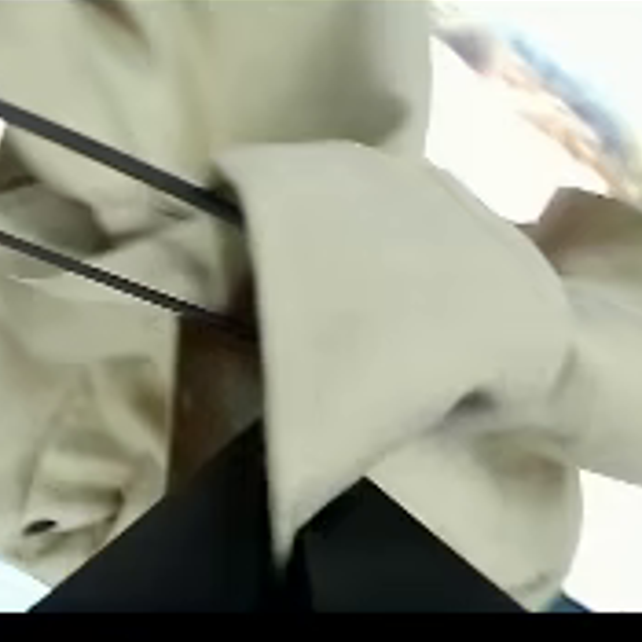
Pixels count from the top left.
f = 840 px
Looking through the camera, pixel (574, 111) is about 0.486m away.
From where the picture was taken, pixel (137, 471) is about 0.473m away.
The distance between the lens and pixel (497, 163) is 0.490m.
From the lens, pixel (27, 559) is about 0.466m away.
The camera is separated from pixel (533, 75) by 0.484m.
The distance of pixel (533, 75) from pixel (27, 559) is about 0.396m.
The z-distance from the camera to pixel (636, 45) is 0.482m.
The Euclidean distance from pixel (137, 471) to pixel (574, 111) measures 0.320m.
